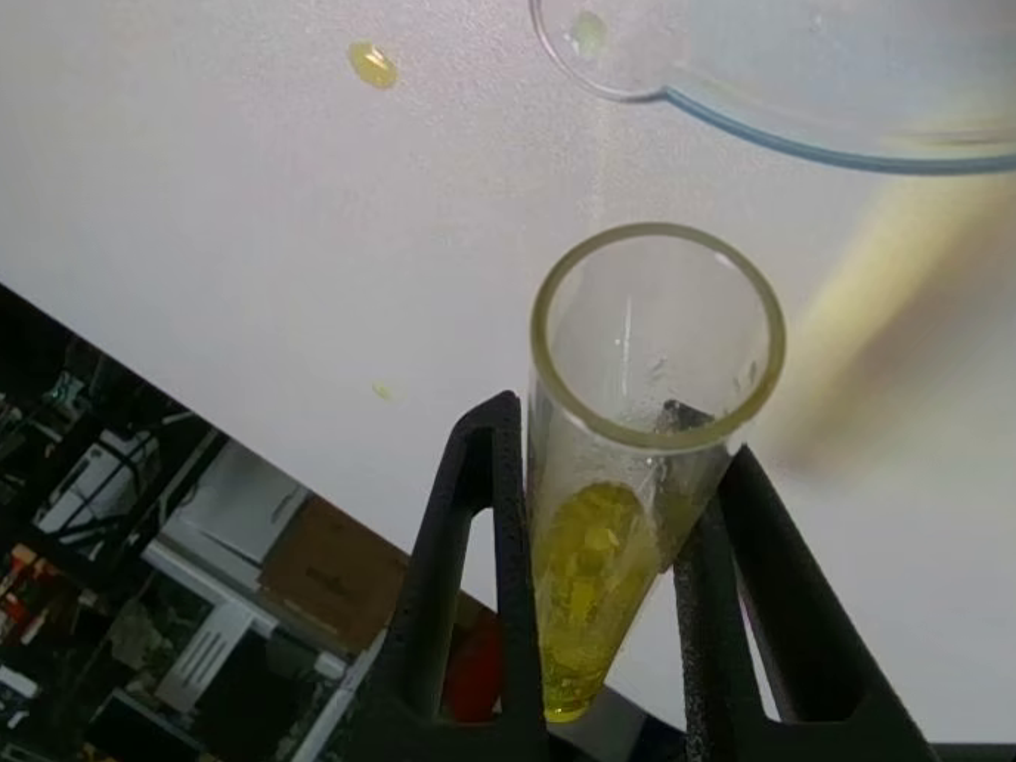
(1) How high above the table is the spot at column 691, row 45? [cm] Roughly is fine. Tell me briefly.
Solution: It's 4 cm up.
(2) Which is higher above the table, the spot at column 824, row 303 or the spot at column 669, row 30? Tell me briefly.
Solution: The spot at column 669, row 30 is higher.
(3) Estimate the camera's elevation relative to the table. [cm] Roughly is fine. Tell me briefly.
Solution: It's 12 cm up.
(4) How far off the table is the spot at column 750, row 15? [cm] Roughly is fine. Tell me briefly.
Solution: It's 3 cm up.
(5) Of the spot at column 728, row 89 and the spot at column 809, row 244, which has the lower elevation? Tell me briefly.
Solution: It's the spot at column 809, row 244.
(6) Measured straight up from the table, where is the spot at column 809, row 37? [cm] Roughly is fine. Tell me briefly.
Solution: It's 3 cm up.
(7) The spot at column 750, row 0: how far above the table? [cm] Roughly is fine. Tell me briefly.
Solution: Its height is 3 cm.
